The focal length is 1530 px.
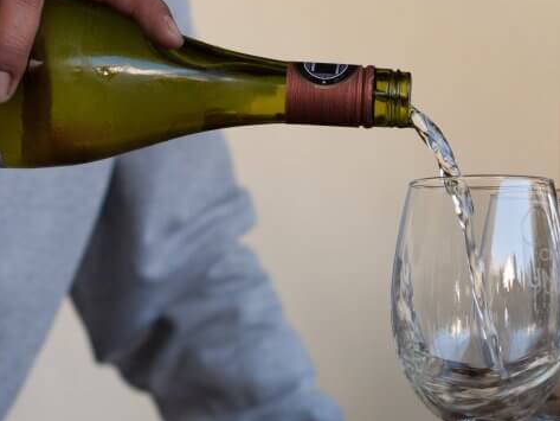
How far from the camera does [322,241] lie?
111 inches

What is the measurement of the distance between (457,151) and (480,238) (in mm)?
2544

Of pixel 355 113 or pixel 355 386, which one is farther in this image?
pixel 355 386

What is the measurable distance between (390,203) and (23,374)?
185 centimetres

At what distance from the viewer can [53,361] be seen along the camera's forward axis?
2.34 meters

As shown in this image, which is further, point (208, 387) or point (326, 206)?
point (326, 206)

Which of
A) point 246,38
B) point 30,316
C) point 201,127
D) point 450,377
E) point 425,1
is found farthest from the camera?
point 425,1

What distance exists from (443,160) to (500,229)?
0.30 feet

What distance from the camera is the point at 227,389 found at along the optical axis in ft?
4.35

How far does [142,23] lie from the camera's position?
0.73 m

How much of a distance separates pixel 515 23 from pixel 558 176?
381mm

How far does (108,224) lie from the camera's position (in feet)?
4.32

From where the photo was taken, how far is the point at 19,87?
84cm

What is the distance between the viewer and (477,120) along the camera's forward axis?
3253mm

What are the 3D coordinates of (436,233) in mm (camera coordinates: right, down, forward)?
(66, 9, 645)

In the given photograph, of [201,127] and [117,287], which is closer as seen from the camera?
[201,127]

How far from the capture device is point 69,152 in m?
0.85

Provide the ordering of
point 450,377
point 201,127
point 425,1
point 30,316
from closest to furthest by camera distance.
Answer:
point 450,377 < point 201,127 < point 30,316 < point 425,1

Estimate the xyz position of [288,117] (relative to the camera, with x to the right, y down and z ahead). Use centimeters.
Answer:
(0, -4, 74)

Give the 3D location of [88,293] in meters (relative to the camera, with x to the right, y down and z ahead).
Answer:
(-0.17, 0.07, 1.35)

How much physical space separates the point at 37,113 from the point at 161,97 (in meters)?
0.07

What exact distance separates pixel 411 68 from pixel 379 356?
0.57 metres

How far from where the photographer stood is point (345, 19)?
2.86m
